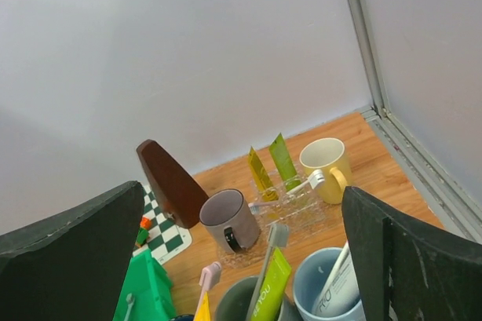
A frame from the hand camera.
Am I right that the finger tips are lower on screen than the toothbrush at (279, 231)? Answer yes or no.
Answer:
No.
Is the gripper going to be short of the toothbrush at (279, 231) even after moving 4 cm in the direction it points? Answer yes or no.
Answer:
Yes.
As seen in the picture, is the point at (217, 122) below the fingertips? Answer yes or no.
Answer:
No.
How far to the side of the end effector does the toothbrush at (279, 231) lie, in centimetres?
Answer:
3.5 cm to the right.
